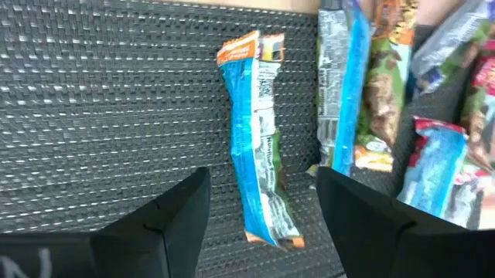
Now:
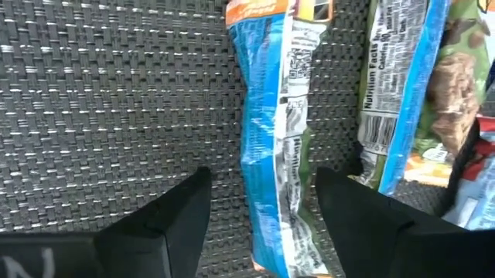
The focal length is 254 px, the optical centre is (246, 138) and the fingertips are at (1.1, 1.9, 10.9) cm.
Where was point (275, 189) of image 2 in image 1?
[255, 173]
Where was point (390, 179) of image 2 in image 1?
[340, 165]
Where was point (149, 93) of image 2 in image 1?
[168, 111]
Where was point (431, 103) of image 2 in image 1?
[368, 109]
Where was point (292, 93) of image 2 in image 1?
[262, 107]
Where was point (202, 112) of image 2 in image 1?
[204, 122]
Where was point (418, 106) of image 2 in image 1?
[354, 111]
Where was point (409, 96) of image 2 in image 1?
[345, 105]
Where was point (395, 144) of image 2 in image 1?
[339, 139]
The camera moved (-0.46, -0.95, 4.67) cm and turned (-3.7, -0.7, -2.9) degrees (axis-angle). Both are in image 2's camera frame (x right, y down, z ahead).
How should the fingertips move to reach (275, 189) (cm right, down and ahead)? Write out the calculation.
Match in image 1: (255, 173)
Lens distortion: small
Without the rotation = (255, 173) rotated by (3.7, 0.7, 2.9) degrees = (257, 157)
Shift in y = 157 - 189 = -32 px
Pixels from centre = 157 - 138 = 19 px
Depth = (focal length × move down - pixels from centre × move ahead) / shift = (254 × (-0.95) - 19 × 4.67) / (-32) = (-241.3 - 88.73) / (-32) = -330.03 / (-32) = 10.3 cm
Right of the camera = (x - centre x) × depth / focal length = (275 - 246) × 10.3 / 254 = 1.2 cm
Down from the camera = (y - centre y) × depth / focal length = (189 - 138) × 10.3 / 254 = 2.1 cm
From the fingertips = (right, down, depth) - fingertips = (1.2, 2.1, 10.3) - (1.1, 1.9, 10.9) = (0.1, 0.2, -0.6) cm
Would closing now pinch that exact spot? yes
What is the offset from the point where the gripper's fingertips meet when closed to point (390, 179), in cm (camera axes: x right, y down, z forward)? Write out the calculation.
Match in image 1: (340, 165)
Lens distortion: small
Without the rotation = (340, 165) rotated by (3.7, 0.7, 2.9) degrees = (342, 153)
Shift in x = 342 - 390 = -48 px
Pixels from centre = 342 - 246 = 96 px
Depth = (focal length × move right - pixels from centre × move ahead) / shift = (254 × (-0.46) - 96 × 4.67) / (-48) = (-116.84 - 448.32) / (-48) = -565.16 / (-48) = 11.8 cm
Right of the camera = (x - centre x) × depth / focal length = (390 - 246) × 11.8 / 254 = 6.7 cm
Down from the camera = (y - centre y) × depth / focal length = (179 - 138) × 11.8 / 254 = 1.9 cm
From the fingertips = (right, down, depth) - fingertips = (6.7, 1.9, 11.8) - (1.1, 1.9, 10.9) = (5.6, 0.0, 0.9) cm
Would closing now pinch that exact spot? no
